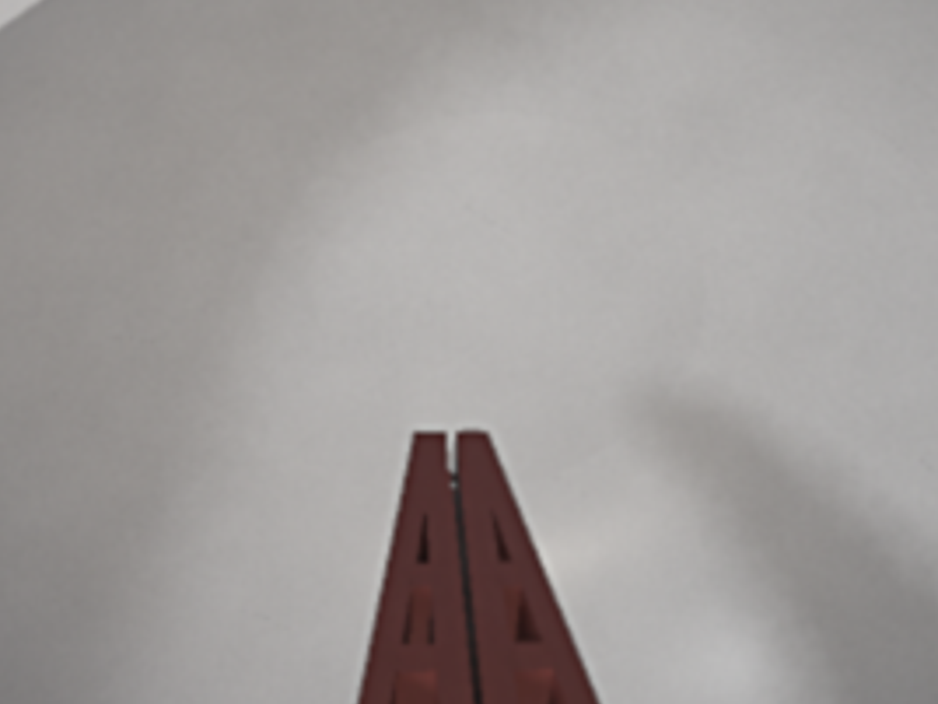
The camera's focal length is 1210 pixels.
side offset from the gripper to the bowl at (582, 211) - Right: 2.1cm.
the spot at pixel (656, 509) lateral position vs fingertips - Right: 3.7cm.
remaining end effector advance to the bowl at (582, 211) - 3.9cm.
